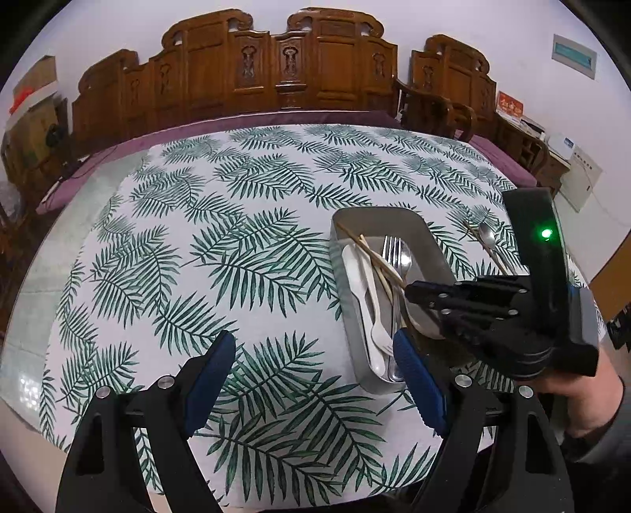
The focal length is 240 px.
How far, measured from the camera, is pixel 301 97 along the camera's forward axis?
105.2cm

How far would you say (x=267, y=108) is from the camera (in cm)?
106.7

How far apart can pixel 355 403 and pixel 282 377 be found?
2.92 inches

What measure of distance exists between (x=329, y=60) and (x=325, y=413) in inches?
56.82

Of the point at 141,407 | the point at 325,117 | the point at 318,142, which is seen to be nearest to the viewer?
the point at 141,407

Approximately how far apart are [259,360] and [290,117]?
1124 mm

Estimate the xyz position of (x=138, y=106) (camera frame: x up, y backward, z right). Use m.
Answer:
(0.939, -0.885, -1.026)

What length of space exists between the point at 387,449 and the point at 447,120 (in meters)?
1.01

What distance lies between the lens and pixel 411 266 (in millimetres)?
305

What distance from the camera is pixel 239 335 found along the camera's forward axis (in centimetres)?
24.0

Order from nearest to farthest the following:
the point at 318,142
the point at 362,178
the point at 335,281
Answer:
the point at 335,281
the point at 362,178
the point at 318,142

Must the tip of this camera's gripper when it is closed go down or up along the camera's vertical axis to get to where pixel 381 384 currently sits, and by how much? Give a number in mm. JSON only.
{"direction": "down", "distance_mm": 65}

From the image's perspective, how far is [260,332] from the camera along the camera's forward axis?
0.24 m

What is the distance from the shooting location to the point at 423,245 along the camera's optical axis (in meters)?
0.29

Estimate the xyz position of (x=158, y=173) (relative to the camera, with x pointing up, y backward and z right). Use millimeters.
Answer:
(225, -455, -371)

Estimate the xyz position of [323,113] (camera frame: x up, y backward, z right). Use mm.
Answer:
(776, -1043, 43)

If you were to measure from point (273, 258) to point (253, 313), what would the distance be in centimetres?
8.0

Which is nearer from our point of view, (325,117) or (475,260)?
(475,260)

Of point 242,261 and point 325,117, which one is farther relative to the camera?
point 325,117

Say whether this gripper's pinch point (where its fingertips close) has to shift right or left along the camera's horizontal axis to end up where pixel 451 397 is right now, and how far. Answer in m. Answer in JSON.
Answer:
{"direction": "right", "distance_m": 0.050}

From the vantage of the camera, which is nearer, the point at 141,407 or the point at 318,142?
the point at 141,407

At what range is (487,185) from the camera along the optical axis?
0.49 m

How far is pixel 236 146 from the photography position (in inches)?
20.41

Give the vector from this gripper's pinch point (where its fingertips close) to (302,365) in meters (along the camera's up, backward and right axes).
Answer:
(-0.060, -0.094, -0.012)

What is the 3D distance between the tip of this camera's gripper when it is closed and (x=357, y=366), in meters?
0.11

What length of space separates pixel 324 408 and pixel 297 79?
4.518 ft

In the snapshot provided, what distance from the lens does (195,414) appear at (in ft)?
0.23
